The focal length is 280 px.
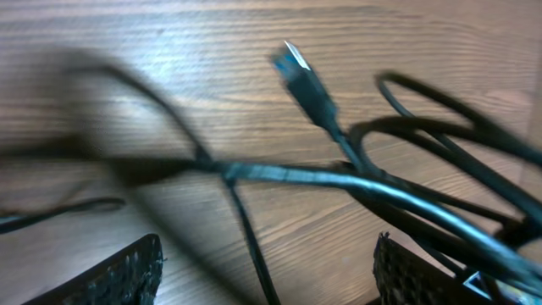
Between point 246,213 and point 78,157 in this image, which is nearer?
point 78,157

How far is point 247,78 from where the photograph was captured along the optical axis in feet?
1.00

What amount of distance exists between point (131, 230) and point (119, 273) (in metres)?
0.23

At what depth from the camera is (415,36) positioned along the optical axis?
43.5 cm

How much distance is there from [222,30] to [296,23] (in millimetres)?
95

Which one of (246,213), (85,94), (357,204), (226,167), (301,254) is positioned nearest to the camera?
(85,94)

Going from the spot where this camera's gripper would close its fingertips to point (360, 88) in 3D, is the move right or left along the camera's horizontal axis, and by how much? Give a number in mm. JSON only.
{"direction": "right", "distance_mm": 128}

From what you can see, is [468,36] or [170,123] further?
[468,36]

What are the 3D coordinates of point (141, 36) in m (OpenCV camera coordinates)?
(-0.118, -0.106, 0.248)

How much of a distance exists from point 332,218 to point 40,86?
14.45 inches

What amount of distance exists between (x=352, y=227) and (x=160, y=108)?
0.33 metres

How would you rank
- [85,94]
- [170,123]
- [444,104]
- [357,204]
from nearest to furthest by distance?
[85,94]
[170,123]
[357,204]
[444,104]

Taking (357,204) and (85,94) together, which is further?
(357,204)

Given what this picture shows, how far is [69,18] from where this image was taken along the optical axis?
0.22 metres

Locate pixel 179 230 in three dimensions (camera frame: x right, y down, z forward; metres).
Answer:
(-0.100, 0.084, 0.296)

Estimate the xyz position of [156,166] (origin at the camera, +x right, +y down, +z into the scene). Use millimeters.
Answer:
(-115, 14, 273)

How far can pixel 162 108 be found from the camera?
26.7cm

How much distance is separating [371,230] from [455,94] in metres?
0.31

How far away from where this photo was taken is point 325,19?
0.34m

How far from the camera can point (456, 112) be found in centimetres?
53.2

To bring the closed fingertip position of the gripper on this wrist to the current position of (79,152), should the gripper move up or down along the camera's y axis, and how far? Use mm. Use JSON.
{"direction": "up", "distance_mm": 34}

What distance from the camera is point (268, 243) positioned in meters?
0.36

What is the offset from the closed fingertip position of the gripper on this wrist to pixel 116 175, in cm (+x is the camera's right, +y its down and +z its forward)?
(-14.5, -1.2, 16.1)

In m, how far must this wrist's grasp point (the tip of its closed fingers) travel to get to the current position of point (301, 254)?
0.32

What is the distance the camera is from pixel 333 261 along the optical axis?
0.42 metres

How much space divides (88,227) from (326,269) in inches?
12.74

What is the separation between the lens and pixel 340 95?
377 millimetres
